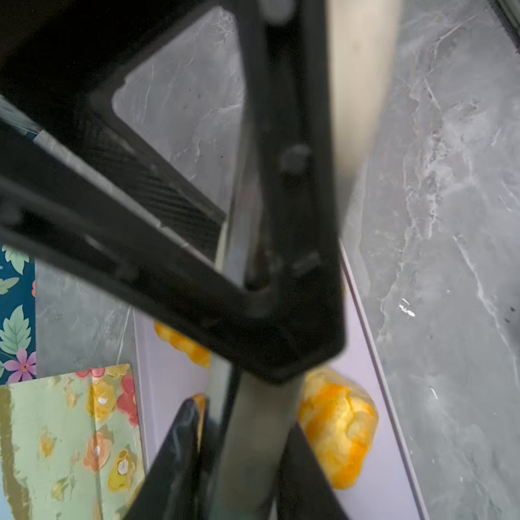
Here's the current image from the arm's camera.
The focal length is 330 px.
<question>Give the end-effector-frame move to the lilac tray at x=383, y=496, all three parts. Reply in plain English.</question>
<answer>The arm brings its fingertips to the lilac tray by translating the gripper 4.2 inches right, 7.0 inches down and 2.6 inches forward.</answer>
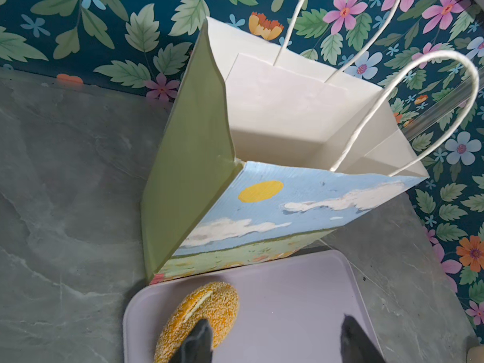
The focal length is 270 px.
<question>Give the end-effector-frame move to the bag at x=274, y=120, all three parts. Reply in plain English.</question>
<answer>The arm brings its fingertips to the bag by translating the gripper 0.1 inches left, 0.4 inches up and 9.2 inches forward.</answer>
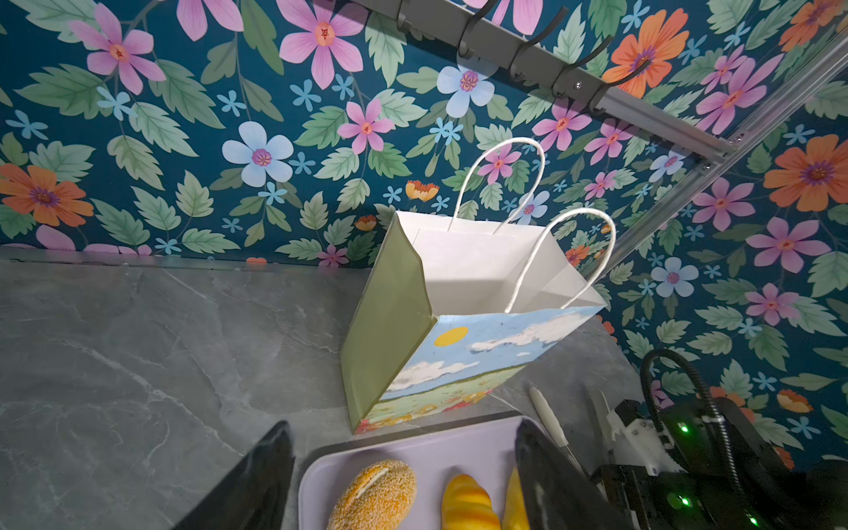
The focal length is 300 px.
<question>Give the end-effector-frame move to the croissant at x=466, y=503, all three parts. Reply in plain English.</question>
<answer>The arm brings its fingertips to the croissant at x=466, y=503 by translating the gripper 2.9 inches right, 12.1 inches down and 5.4 inches forward.</answer>
